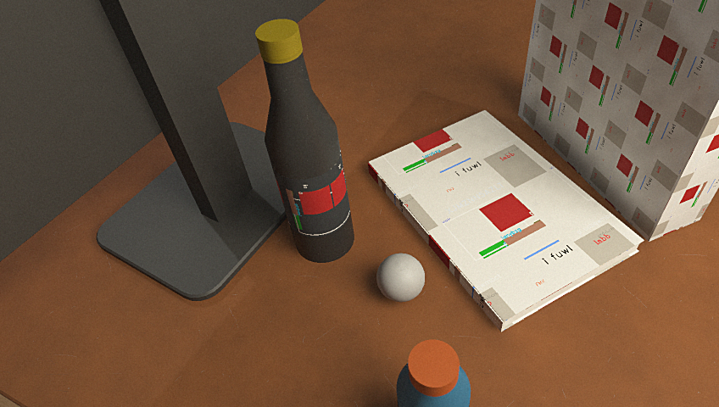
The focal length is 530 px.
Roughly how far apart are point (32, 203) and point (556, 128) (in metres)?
0.495

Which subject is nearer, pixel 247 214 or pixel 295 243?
pixel 295 243

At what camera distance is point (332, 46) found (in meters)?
0.780

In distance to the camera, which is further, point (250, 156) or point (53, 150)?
point (250, 156)

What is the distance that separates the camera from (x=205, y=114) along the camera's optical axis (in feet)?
1.581

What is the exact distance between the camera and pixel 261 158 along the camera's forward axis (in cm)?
61.2

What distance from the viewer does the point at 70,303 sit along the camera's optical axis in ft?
1.681

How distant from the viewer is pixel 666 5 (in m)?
0.390

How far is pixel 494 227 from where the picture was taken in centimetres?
50.3

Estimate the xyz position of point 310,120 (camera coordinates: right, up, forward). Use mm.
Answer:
(-37, 63, 404)

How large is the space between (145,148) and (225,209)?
0.182 meters

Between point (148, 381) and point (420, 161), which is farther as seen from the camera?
point (420, 161)

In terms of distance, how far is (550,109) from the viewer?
56.9cm

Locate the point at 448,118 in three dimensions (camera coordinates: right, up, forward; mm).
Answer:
(108, 103, 644)

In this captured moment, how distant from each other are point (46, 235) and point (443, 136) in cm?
44.9

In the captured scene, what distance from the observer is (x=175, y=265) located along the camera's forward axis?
20.40 inches

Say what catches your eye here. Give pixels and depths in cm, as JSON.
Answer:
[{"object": "ball", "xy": [400, 277], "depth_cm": 44.9}, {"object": "bottle", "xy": [432, 377], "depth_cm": 30.7}, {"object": "book", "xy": [502, 216], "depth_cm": 51.1}]

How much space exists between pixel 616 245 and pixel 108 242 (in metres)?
0.494
